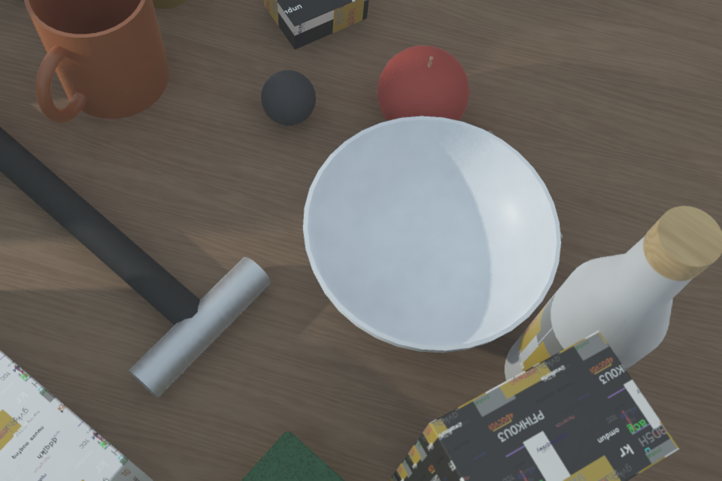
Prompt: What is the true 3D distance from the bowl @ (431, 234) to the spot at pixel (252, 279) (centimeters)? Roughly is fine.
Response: Close to 14 cm.

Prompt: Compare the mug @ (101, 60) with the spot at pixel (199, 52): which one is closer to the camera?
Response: It's the mug @ (101, 60).

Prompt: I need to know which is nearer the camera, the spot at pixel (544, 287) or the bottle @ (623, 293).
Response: The bottle @ (623, 293) is nearer the lens.

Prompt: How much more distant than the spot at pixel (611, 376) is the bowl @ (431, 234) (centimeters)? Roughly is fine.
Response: Approximately 22 cm.

